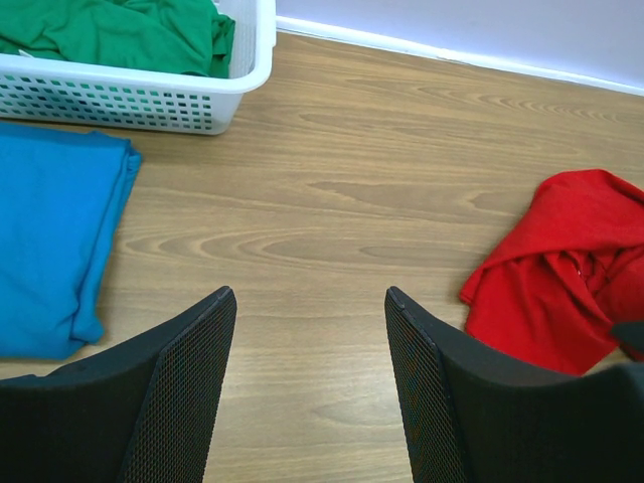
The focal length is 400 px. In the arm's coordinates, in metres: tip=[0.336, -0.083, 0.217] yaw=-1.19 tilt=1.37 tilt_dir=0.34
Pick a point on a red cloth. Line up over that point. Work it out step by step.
Red cloth: at (546, 297)
Spot straight below the gripper: (261, 380)
Error right in the image ~ 0.269 m
Error up in the image ~ 0.082 m
Image right, in the arm's axes = (cos(yaw), sin(yaw)) = (cos(-1.19), sin(-1.19)) = (0.372, -0.928)
Image up, in the arm's axes = (-sin(yaw), cos(yaw)) = (0.928, 0.372)
Move = error right * image right + error up * image up = 0.269 * (0.372, -0.928) + 0.082 * (0.928, 0.372) = (0.176, -0.219) m
New position = tip + move = (0.336, -0.083) + (0.176, -0.219) = (0.512, -0.302) m
Distance to move = sqrt(0.176**2 + (-0.219)**2) = 0.281 m
Lined up before moving (within 0.02 m)? 0.281 >= 0.02, so no
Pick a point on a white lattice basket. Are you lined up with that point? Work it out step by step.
White lattice basket: at (41, 90)
Spot straight below the gripper: (261, 380)
Error right in the image ~ -0.200 m
Error up in the image ~ 0.206 m
Image right, in the arm's axes = (cos(yaw), sin(yaw)) = (cos(-1.19), sin(-1.19)) = (0.372, -0.928)
Image up, in the arm's axes = (-sin(yaw), cos(yaw)) = (0.928, 0.372)
Move = error right * image right + error up * image up = -0.200 * (0.372, -0.928) + 0.206 * (0.928, 0.372) = (0.117, 0.262) m
New position = tip + move = (0.336, -0.083) + (0.117, 0.262) = (0.453, 0.179) m
Distance to move = sqrt(0.117**2 + 0.262**2) = 0.287 m
Lined up (within 0.02 m)? 0.287 >= 0.02, so no
